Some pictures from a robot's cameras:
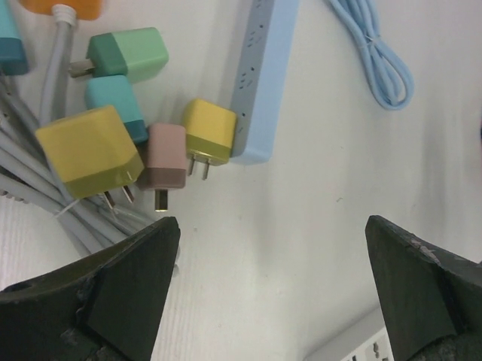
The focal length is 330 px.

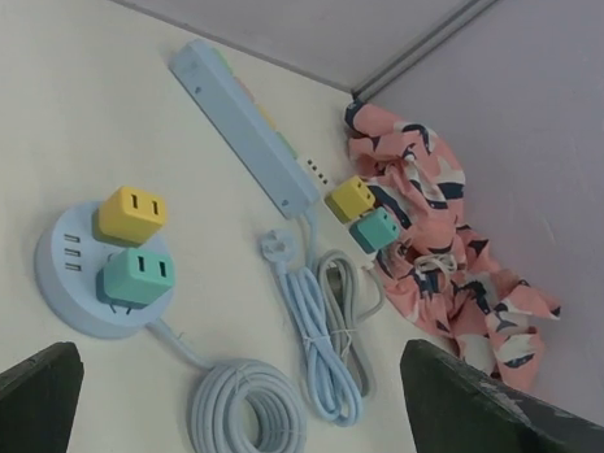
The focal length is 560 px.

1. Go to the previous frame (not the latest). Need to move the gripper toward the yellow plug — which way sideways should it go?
Left.
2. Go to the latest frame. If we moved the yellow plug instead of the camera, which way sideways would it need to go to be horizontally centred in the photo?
Right.
